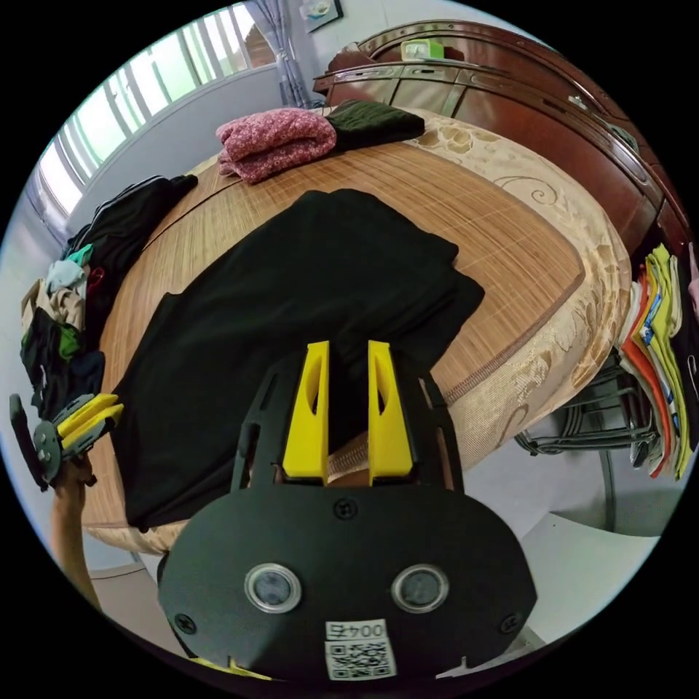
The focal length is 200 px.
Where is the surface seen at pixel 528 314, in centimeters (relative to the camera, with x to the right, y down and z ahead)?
(22.6, -5.1, 19.2)

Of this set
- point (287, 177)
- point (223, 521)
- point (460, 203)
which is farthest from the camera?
point (287, 177)

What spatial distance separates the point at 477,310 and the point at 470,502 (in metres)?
0.216

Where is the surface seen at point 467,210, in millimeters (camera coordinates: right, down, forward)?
(214, -256, 271)

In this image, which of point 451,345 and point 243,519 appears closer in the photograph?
point 243,519

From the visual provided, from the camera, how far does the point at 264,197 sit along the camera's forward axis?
0.370 meters

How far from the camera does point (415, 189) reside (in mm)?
311

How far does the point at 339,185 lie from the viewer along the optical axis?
1.144 feet

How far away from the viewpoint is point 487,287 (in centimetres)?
21.2

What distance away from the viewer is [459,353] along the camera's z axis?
0.621ft

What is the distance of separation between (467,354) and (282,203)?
0.441 m

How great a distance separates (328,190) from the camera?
346mm

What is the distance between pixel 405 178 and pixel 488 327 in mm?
376

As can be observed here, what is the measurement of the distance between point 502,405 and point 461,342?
78 mm

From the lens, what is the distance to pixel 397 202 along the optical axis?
0.301m

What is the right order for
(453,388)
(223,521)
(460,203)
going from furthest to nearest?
(460,203) → (453,388) → (223,521)

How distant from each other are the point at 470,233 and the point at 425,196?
128 millimetres

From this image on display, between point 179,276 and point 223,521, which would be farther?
point 179,276

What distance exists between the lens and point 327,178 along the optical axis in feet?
1.207

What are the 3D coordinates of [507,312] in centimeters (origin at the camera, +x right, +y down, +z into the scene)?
(19.2, -5.2, 19.8)

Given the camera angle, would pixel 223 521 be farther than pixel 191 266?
No

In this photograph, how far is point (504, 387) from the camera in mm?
170

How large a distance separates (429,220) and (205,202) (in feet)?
2.075
